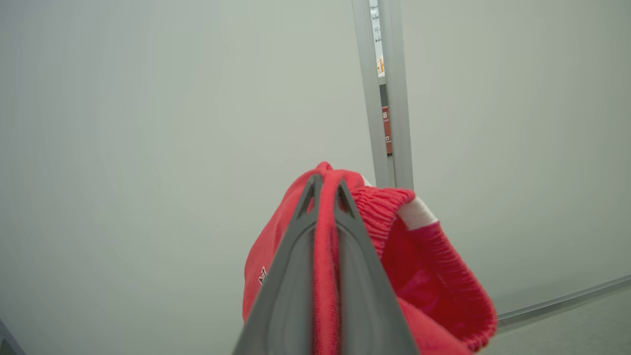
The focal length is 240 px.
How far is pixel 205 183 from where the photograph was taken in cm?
49.1

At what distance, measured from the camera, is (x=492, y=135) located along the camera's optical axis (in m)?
0.496

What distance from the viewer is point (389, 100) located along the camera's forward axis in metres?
0.470

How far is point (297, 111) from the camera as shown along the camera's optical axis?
0.464m

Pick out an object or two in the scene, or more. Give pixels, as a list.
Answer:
- red knitted garment (424,275)

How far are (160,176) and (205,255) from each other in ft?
0.654

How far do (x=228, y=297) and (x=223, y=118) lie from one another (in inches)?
16.54

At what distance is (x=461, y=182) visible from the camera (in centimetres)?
52.0

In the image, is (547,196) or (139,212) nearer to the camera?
(139,212)

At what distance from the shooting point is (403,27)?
43.7cm

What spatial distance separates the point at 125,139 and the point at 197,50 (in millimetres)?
225

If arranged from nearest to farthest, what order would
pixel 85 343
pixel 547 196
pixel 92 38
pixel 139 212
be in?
pixel 92 38 < pixel 139 212 < pixel 547 196 < pixel 85 343

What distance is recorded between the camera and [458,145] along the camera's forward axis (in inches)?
19.59

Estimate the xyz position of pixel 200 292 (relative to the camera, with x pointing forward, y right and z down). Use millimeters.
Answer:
(560, -272, 291)

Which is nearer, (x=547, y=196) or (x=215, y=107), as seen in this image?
(x=215, y=107)

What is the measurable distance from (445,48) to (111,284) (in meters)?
0.888

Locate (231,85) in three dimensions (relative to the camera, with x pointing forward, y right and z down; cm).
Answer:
(44.8, -15.6, -15.9)

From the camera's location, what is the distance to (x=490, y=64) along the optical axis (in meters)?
0.460
